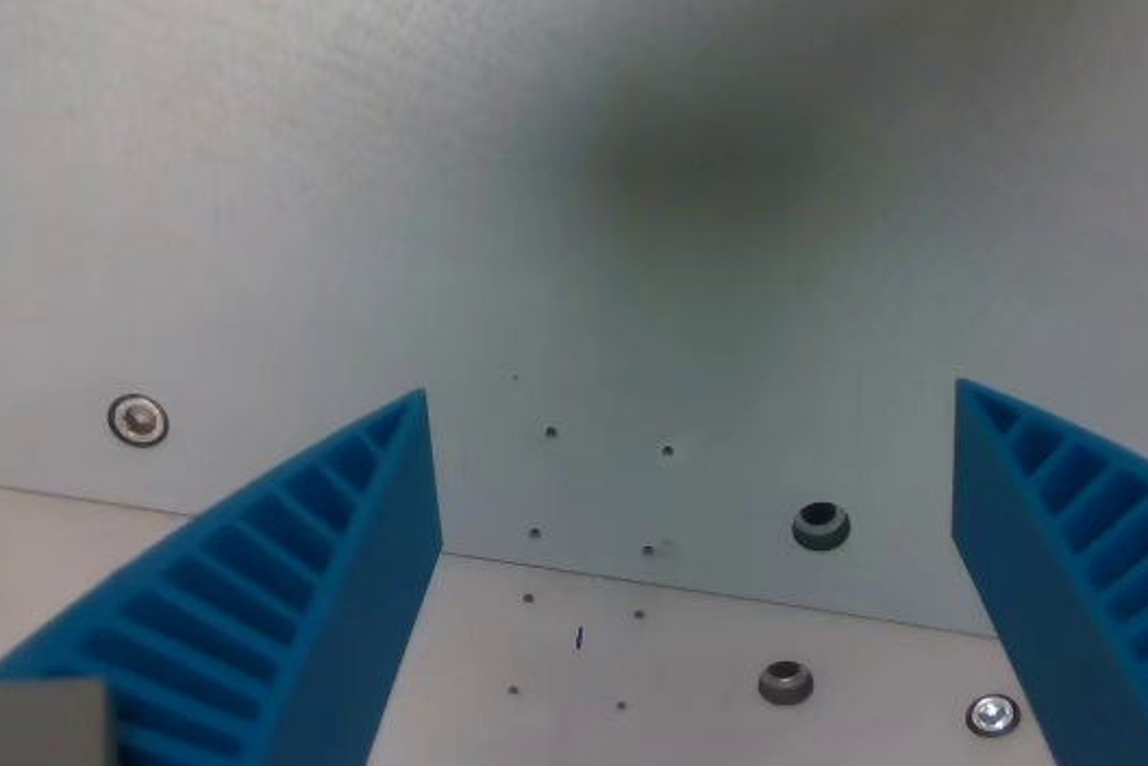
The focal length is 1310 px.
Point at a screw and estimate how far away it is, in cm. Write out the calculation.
Location: (138, 421)
Opposite edges: (110, 407), (164, 434)
Apparent span = √((164 − 110)² + (434 − 407)²) = 60 px
Actual span ≈ 1.4 cm
Distance from the camera = focal length × actual span / apparent span = 1310 × 1.4 / 60 = 30.6 cm
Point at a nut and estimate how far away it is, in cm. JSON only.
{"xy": [788, 682], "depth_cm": 34.2}
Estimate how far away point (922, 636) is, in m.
0.34
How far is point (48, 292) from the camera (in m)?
0.29
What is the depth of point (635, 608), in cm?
33.3
